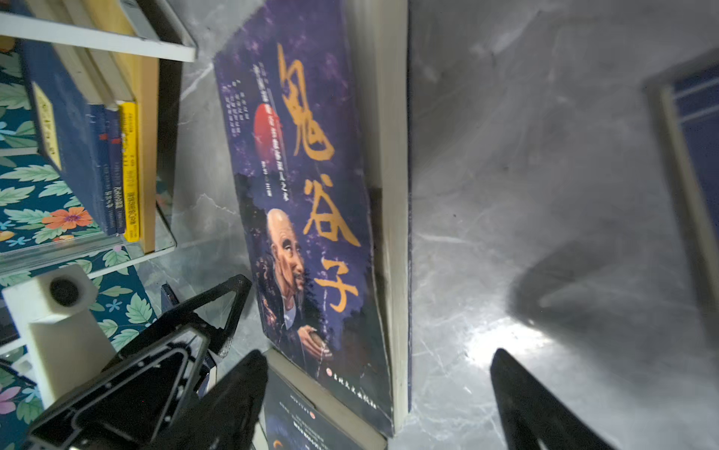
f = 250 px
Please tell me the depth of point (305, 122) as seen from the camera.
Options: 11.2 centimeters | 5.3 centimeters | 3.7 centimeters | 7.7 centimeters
11.2 centimeters
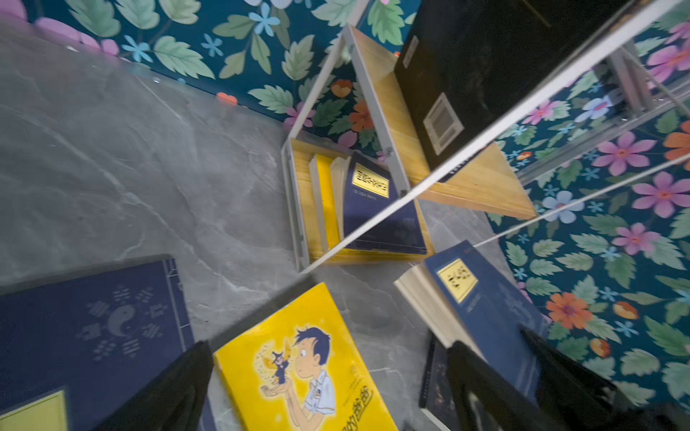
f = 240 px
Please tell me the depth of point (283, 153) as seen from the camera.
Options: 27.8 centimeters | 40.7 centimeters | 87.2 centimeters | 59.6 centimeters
40.7 centimeters
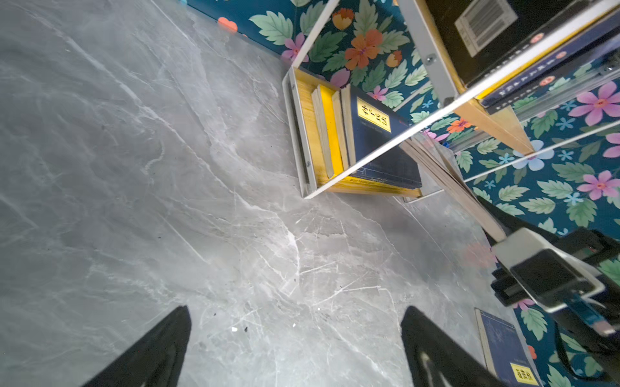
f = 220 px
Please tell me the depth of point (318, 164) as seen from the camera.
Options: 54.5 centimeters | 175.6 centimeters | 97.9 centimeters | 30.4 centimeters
30.4 centimeters
